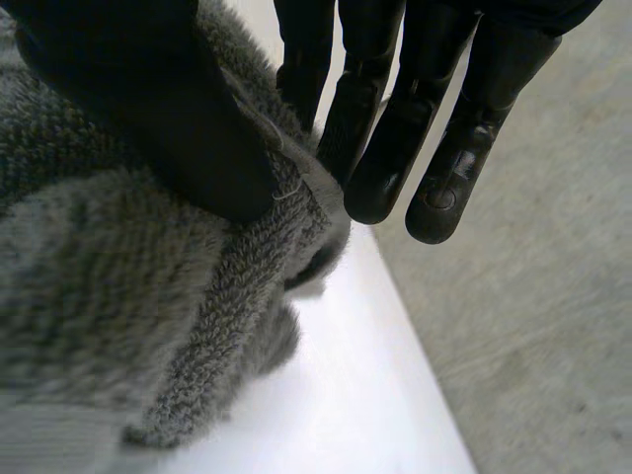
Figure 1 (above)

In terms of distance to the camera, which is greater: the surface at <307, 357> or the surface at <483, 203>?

The surface at <483, 203>

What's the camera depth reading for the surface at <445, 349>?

581mm

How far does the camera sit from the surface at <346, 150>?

144mm

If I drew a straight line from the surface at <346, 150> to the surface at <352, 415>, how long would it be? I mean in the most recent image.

234mm

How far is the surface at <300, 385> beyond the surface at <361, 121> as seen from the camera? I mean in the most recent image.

122mm

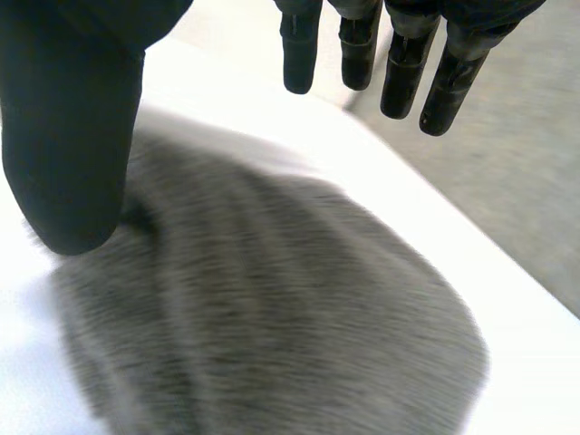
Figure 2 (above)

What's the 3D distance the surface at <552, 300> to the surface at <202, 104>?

600mm

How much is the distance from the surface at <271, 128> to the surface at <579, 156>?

497mm

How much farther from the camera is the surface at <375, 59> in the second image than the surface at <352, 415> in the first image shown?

573mm

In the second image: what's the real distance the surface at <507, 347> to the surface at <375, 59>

735mm

